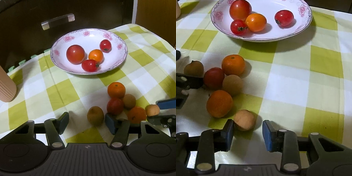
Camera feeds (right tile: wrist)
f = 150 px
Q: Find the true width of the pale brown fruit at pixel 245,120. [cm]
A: 2.6
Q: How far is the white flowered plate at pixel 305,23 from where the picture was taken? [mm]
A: 216
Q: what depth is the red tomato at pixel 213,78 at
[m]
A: 0.190
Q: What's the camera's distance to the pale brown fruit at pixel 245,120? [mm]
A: 160
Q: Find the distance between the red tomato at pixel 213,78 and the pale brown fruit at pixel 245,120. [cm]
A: 7.0
